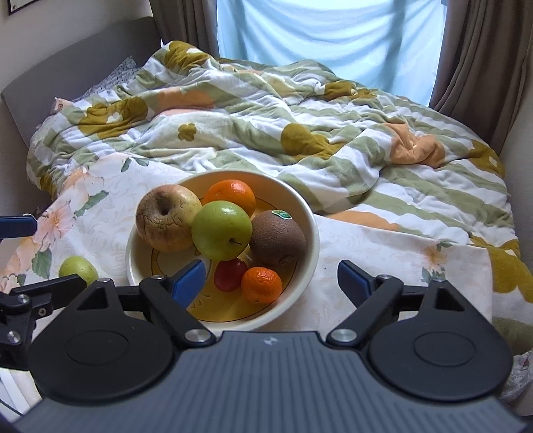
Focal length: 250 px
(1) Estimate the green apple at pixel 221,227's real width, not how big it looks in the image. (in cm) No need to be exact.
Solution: 5cm
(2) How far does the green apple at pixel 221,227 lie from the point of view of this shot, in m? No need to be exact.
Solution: 0.20m
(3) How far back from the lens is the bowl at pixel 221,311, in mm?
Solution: 208mm
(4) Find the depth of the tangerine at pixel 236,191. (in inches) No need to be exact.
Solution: 10in
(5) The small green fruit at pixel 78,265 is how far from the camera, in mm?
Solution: 196mm
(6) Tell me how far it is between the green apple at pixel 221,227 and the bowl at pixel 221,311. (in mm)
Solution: 80mm
